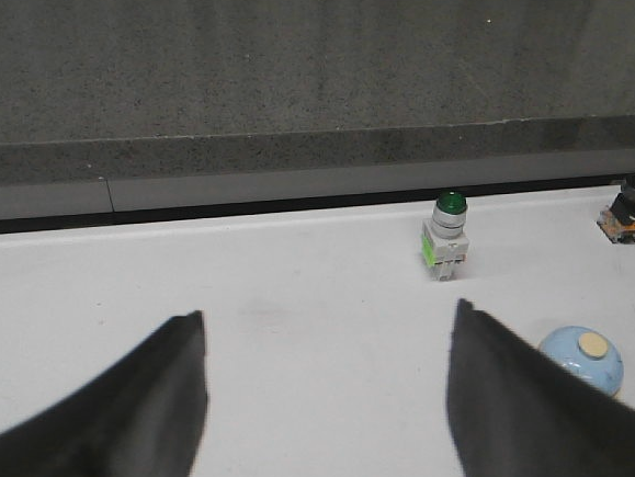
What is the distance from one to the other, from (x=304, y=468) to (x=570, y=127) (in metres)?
0.40

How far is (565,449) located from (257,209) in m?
0.49

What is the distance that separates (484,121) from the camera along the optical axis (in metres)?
0.51

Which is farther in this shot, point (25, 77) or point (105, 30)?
point (105, 30)

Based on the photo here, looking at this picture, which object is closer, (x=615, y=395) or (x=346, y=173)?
(x=615, y=395)

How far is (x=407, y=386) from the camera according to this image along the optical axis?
1.336ft

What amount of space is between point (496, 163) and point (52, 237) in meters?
0.44

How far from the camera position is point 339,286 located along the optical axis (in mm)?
476

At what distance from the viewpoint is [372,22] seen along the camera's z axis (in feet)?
2.21

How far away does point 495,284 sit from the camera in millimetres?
484

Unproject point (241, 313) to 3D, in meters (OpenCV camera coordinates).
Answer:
(-0.063, 0.062, 0.450)

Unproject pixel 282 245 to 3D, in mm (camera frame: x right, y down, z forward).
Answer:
(-33, 6, 510)

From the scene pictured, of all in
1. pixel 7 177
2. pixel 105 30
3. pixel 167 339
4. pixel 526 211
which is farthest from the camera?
pixel 105 30

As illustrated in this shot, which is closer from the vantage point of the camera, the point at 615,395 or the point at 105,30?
the point at 615,395

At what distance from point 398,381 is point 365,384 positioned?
2.5cm

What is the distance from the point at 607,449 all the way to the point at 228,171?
45.6cm

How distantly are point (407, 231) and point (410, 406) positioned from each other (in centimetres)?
18.8

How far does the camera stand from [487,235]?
531mm

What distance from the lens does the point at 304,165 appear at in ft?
1.64

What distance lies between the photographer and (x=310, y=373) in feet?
1.35

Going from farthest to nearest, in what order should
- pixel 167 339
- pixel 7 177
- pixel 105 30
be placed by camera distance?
pixel 105 30 > pixel 7 177 > pixel 167 339

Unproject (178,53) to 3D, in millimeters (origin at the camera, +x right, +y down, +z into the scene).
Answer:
(-151, -201, 583)

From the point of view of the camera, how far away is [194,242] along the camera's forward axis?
1.663ft
